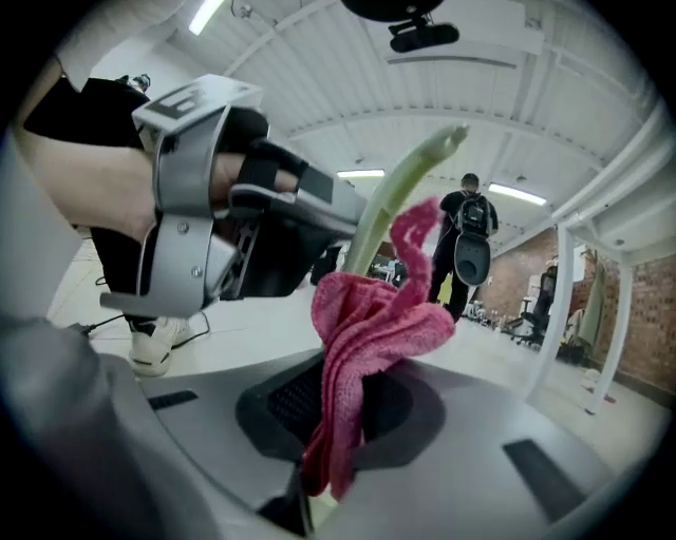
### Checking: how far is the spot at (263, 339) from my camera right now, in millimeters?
477mm.

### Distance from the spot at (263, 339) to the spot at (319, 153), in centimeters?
406.9cm.

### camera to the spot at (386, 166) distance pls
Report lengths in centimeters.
313.0cm.

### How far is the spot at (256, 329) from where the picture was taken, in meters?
0.517m.

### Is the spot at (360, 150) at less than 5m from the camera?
Yes.

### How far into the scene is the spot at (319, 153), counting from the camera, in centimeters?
323.9cm.

